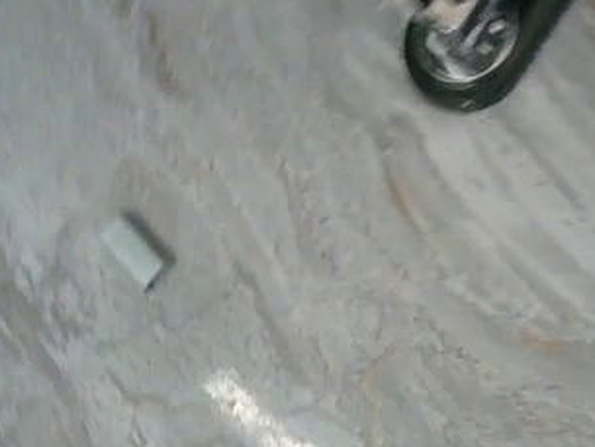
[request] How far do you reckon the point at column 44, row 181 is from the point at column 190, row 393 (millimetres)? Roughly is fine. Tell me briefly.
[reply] roughly 96 millimetres
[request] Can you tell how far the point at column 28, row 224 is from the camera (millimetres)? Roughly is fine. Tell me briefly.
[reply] About 292 millimetres from the camera.
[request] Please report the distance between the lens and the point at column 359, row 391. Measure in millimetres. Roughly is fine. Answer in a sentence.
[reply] It's about 230 millimetres away.
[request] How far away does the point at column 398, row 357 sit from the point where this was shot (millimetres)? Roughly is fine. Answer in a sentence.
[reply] The point at column 398, row 357 sits about 226 millimetres away.
